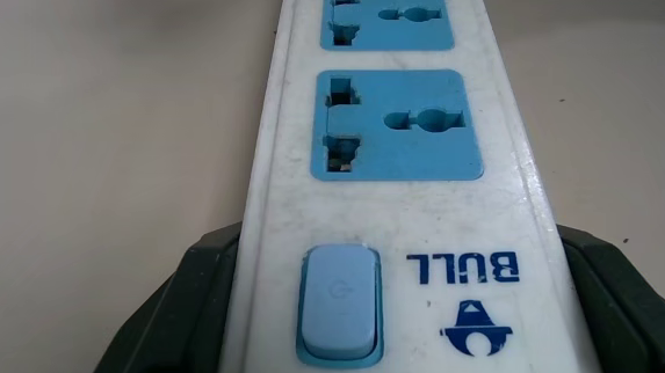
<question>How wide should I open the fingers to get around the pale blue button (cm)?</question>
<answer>1.1</answer>
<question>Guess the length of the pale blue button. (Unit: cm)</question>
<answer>1.7</answer>
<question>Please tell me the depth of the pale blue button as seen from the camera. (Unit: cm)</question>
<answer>6.7</answer>
